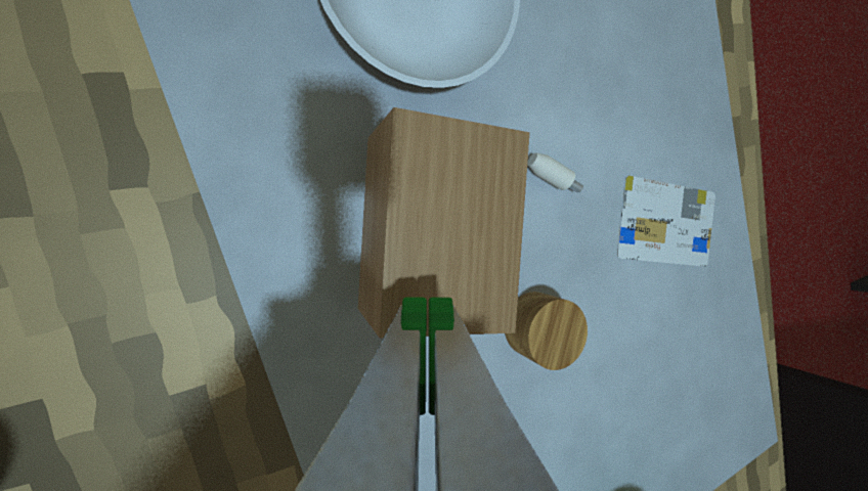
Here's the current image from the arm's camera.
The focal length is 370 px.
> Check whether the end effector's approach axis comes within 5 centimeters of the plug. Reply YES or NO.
NO
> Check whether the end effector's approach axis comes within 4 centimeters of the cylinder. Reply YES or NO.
NO
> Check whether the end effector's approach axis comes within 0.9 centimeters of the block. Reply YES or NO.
NO
